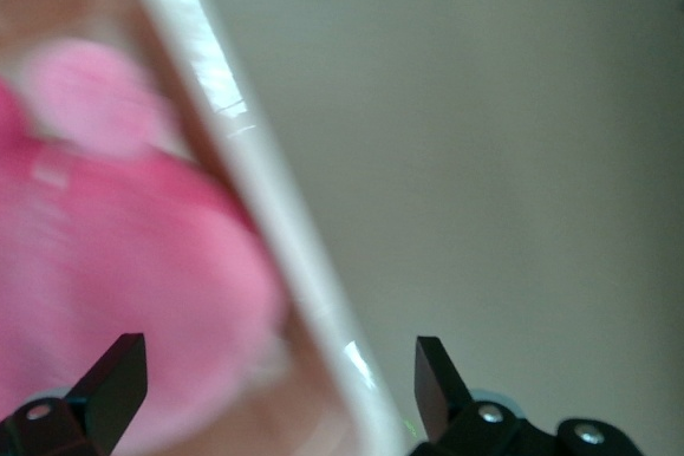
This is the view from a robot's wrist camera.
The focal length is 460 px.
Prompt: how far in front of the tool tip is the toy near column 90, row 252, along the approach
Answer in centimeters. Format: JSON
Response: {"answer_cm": 6.2}

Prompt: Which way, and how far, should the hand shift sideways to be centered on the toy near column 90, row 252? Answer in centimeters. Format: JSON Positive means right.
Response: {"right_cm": -9.9}

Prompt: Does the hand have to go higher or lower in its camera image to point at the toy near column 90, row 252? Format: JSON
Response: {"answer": "up"}

